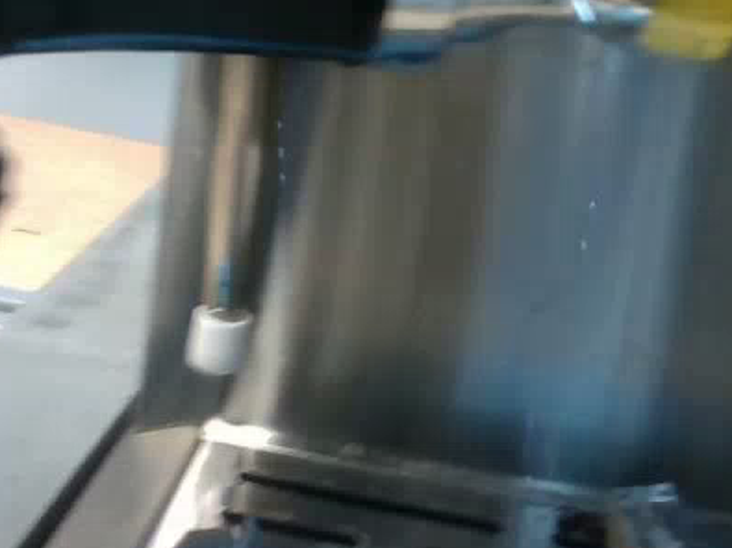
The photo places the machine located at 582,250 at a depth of 26.8cm.
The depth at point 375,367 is 28.7cm.
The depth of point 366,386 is 28.9cm.
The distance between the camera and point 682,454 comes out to 28.4cm.
